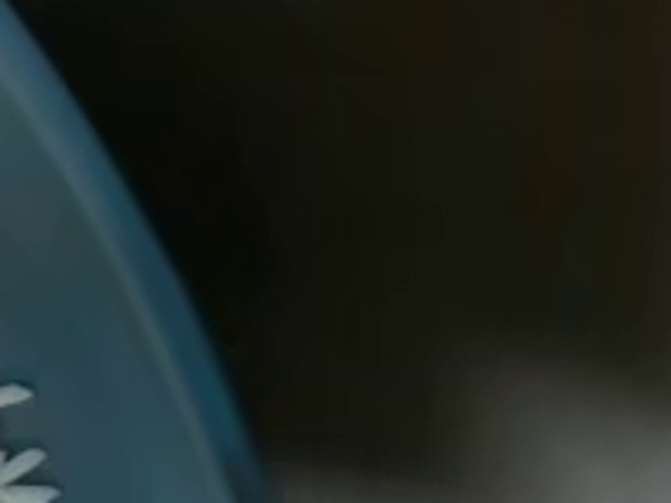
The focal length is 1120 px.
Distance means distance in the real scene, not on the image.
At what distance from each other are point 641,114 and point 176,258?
49 mm

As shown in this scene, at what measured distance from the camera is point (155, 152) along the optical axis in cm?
11.6

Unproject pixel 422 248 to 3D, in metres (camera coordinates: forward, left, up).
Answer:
(0.115, -0.009, 0.000)

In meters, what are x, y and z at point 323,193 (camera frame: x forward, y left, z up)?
(0.115, 0.001, 0.006)

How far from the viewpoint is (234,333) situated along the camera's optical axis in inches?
4.66

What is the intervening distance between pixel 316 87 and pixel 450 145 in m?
0.01

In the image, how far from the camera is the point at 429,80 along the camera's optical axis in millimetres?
113

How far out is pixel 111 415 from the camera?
11.0cm

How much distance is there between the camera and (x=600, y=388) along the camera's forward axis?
115mm

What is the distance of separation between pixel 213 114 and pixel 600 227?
41 millimetres

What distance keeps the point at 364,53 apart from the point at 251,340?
0.105 feet

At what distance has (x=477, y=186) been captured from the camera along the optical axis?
0.374 ft

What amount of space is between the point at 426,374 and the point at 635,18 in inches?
1.61

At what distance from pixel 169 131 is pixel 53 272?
0.02m

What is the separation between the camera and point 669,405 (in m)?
0.12

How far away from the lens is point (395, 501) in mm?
119

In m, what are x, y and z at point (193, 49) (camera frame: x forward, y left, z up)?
(0.115, 0.015, 0.021)

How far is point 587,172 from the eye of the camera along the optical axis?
0.11m
